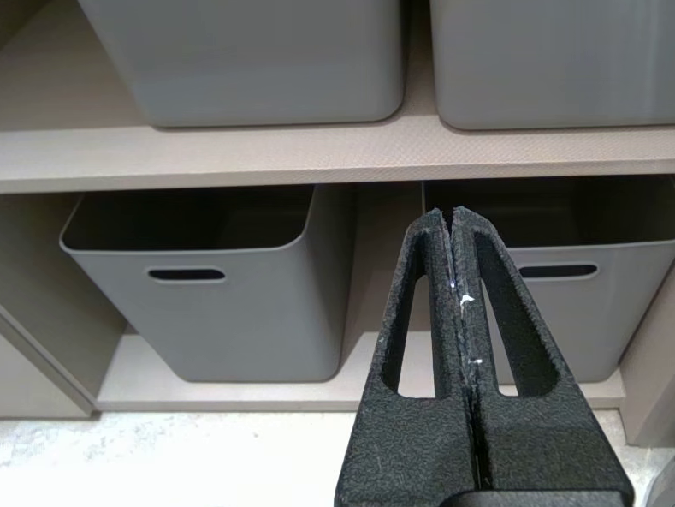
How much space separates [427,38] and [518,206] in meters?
0.39

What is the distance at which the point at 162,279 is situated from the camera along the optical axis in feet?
2.00

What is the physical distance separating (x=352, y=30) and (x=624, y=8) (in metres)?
0.19

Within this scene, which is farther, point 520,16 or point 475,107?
point 475,107

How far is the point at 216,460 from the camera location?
77.2cm

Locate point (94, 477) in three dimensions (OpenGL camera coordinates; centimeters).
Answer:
(-32.1, -29.9, -78.5)

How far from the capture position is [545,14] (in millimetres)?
354

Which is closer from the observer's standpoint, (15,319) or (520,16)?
(520,16)

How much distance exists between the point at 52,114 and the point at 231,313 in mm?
266

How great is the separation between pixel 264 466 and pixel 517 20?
2.072 ft

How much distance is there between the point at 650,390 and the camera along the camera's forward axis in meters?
0.61

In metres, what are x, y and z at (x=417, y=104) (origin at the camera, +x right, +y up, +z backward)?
(0.072, 0.131, -0.482)

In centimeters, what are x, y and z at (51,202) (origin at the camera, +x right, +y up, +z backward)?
(-34.7, 6.3, -72.3)

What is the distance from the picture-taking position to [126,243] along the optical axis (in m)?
0.69

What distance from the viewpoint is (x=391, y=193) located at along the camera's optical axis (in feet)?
3.18

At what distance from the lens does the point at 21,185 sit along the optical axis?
50.3cm

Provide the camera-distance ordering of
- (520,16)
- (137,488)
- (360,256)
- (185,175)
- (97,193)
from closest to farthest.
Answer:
(520,16)
(185,175)
(97,193)
(137,488)
(360,256)

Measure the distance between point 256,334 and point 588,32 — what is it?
0.48 m

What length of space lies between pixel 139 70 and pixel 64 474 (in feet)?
1.95

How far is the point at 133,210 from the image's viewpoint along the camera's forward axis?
703mm

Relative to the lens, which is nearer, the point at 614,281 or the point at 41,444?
the point at 614,281

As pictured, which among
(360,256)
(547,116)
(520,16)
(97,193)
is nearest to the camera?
(520,16)

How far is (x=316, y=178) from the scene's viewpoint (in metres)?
0.46
